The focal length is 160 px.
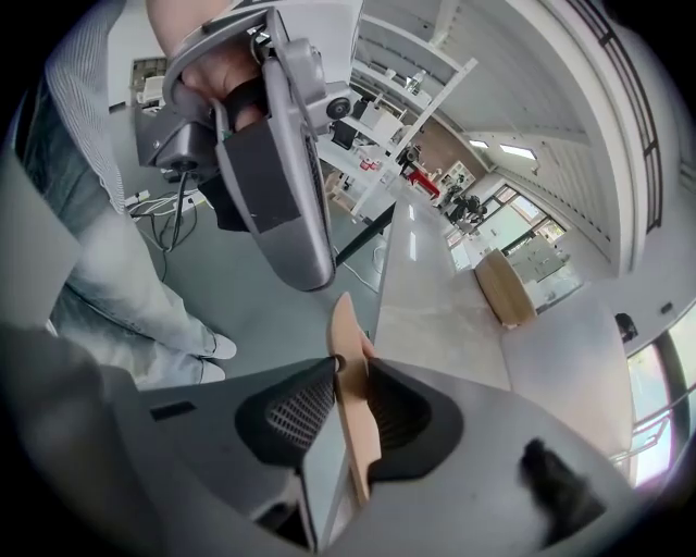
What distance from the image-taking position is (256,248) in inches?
37.60

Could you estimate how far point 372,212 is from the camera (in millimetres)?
1934

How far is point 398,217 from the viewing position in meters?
0.293

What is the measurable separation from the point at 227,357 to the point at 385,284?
0.843 meters

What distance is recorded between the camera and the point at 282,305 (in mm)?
880

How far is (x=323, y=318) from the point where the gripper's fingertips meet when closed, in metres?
0.891

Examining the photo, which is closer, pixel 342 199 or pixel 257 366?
pixel 257 366

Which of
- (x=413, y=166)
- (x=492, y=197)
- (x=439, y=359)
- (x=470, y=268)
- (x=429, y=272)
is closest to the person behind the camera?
(x=439, y=359)

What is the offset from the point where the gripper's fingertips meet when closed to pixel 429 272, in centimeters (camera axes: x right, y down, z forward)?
(12.7, -6.3, 13.4)

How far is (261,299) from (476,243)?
518.8 cm

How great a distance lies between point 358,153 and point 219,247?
1854 millimetres

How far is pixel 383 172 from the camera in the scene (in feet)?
4.130

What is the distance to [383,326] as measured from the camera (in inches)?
5.50

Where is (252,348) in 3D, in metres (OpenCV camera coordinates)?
(-0.480, 0.339, 0.703)

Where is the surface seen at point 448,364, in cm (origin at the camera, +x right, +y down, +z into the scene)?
(11.0, 9.7, 15.9)

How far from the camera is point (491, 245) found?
358.8 cm

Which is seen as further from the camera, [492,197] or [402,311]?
[492,197]

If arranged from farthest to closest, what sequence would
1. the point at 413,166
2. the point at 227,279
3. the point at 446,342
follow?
1. the point at 413,166
2. the point at 227,279
3. the point at 446,342

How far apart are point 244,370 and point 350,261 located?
3.317 ft

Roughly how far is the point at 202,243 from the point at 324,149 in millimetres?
1353

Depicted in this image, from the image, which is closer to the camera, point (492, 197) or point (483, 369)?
point (483, 369)

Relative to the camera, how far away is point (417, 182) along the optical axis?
11.015ft

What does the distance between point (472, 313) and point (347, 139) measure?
2830 millimetres

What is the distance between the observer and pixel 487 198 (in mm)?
4172

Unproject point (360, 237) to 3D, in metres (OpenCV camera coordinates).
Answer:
(0.038, -0.169, 0.657)

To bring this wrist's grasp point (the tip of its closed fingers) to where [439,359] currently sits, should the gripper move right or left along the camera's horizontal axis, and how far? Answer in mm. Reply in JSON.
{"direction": "right", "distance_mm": 103}

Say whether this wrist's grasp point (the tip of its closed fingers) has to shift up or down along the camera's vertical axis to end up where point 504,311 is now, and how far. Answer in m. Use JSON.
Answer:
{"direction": "down", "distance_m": 0.027}
